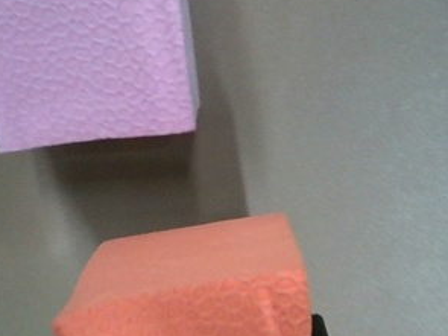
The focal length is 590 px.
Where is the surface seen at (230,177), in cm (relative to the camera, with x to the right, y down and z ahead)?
(0.3, 0.3, 24.1)

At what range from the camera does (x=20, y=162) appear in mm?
246

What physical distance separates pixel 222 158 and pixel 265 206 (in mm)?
26

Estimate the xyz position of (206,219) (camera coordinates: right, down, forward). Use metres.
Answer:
(-0.007, 0.021, 0.246)

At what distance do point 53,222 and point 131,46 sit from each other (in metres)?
0.110

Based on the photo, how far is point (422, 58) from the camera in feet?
0.734

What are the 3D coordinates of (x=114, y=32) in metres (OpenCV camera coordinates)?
(-0.032, -0.040, 0.170)

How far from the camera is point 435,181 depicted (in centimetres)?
23.4

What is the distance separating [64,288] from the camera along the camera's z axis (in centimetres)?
25.8

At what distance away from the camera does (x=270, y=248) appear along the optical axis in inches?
5.85

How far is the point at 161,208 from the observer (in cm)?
24.6

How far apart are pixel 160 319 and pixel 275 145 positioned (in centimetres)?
11.7

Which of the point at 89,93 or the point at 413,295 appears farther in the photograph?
the point at 413,295

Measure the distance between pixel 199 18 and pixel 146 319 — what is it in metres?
0.132

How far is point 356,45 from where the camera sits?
22.5 centimetres

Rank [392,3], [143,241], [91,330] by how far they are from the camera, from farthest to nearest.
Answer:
[392,3], [143,241], [91,330]

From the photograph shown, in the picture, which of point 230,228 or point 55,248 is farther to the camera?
point 55,248

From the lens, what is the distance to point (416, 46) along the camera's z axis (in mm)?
223

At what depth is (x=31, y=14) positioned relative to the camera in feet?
0.557

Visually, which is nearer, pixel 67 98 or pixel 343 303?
pixel 67 98

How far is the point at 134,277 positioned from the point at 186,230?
3.2 centimetres

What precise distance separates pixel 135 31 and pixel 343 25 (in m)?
0.091

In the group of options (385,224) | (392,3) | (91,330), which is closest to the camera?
(91,330)
